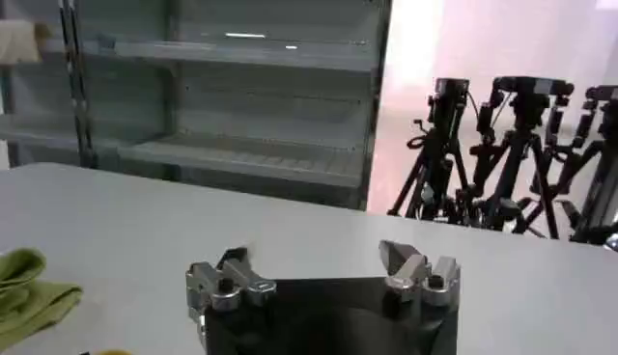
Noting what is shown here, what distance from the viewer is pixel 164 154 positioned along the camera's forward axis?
1.159 m

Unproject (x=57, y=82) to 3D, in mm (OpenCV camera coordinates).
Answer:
(-1273, -504, 1576)

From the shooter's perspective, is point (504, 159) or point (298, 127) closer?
point (504, 159)

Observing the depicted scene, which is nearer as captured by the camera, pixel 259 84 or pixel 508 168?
pixel 508 168

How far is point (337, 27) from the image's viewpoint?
4.202 feet

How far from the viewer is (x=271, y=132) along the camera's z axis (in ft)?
4.677

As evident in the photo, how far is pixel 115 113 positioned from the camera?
117.4 centimetres

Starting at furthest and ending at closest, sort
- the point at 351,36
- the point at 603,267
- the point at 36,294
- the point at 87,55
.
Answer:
the point at 351,36, the point at 87,55, the point at 603,267, the point at 36,294

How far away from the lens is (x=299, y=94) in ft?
4.446

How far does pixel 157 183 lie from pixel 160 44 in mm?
674

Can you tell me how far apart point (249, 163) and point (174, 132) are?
60.5 centimetres

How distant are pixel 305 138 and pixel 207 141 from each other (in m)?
0.424

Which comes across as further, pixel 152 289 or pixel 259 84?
pixel 259 84

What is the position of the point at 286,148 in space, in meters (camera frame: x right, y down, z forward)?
(-0.111, -0.149, 1.343)

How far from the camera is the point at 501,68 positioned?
135.1 centimetres

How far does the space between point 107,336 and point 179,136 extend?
1.264m

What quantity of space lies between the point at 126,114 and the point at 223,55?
49.7 cm

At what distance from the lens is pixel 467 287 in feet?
1.287

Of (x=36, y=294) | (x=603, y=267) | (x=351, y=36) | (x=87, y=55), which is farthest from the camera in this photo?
(x=351, y=36)

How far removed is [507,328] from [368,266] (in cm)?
16.5

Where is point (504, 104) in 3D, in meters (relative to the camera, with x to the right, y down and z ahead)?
(0.637, -0.262, 1.054)

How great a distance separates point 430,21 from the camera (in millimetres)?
1259

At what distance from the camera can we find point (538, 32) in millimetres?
1304
